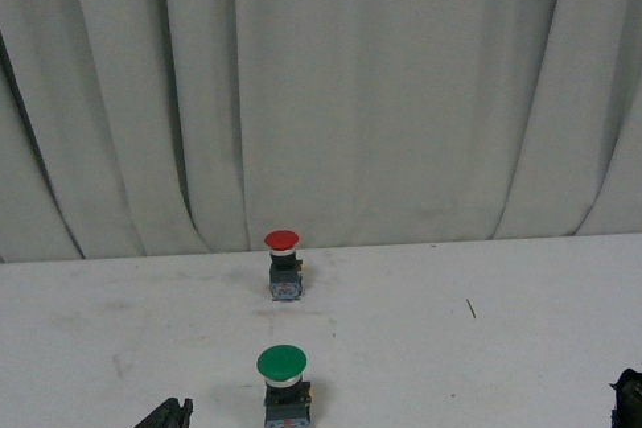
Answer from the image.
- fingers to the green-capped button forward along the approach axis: 0.24m
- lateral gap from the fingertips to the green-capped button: left: 0.05m
